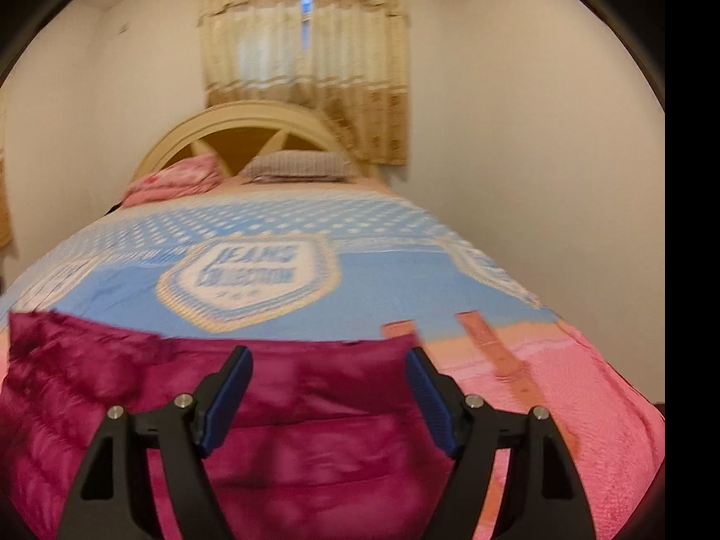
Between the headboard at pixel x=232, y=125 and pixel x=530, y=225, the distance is 188.4 centimeters.
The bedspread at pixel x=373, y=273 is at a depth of 47.2 centimeters.
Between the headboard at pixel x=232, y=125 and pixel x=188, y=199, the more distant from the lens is the headboard at pixel x=232, y=125.
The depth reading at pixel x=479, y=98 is 109.2 centimeters.
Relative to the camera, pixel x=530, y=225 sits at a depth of 99.2 centimeters.
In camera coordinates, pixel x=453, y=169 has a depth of 163.0 centimeters.
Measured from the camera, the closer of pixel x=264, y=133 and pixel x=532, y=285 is pixel x=532, y=285.
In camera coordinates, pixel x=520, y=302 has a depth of 40.8 centimeters.
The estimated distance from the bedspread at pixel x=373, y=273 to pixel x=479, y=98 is 161.2 centimeters.
